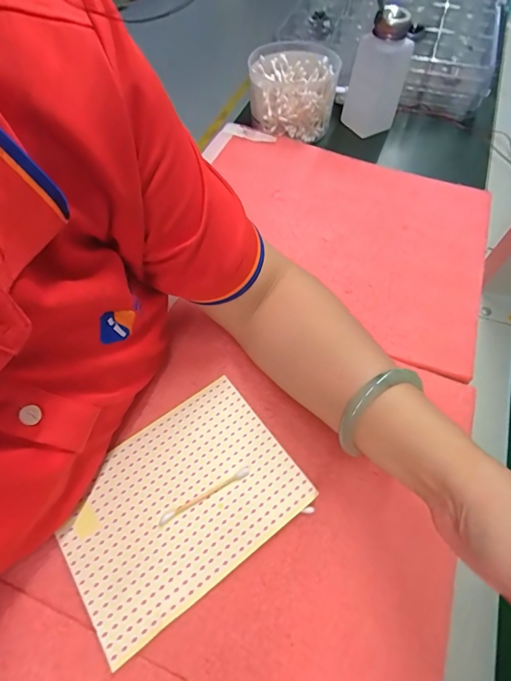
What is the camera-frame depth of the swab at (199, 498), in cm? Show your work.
Opposite edges: (158, 523), (249, 469)
Physical span across the line of sight ≈ 7.9 cm
Span in the image = √((249 − 158)² + (523 − 469)²) = 106 px
Focal length ≈ 380 px
Depth = focal length × physical span / span in the image = 380 × 7.9 / 106 = 28.3 cm
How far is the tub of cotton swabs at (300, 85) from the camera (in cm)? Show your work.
Opposite edges: (303, 40), (304, 142)
Physical span across the line of sight ≈ 13.6 cm
Span in the image = √((304 − 303)² + (142 − 40)²) = 102 px
Depth = focal length × physical span / span in the image = 380 × 13.6 / 102 = 50.7 cm
